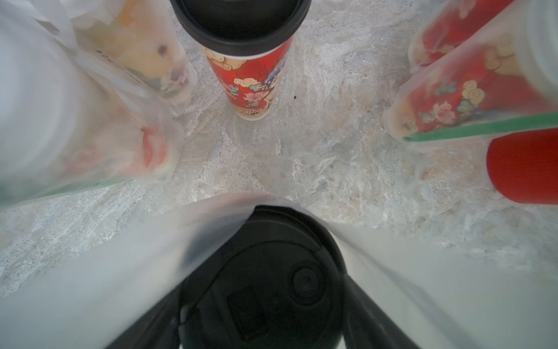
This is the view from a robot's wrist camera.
Depth check: which is nearer the camera, the surface at [168, 294] or the surface at [118, 218]?
Answer: The surface at [168, 294] is nearer the lens.
Depth check: which is nearer the camera, the surface at [41, 88] or the surface at [146, 325]?
Answer: The surface at [146, 325] is nearer the lens.
Depth check: which is nearer the camera, the surface at [272, 38] or the surface at [329, 132]?
Answer: The surface at [272, 38] is nearer the lens.
Please determine how far apart the surface at [146, 325] and the surface at [41, 88] are.
Answer: Close to 129 millimeters.
How far is the surface at [494, 14] from where the picture was taken?
Answer: It's 189 millimeters away.
What is the distance between the surface at [272, 38] and the surface at [494, 14], measured point to point?
Answer: roughly 238 millimeters
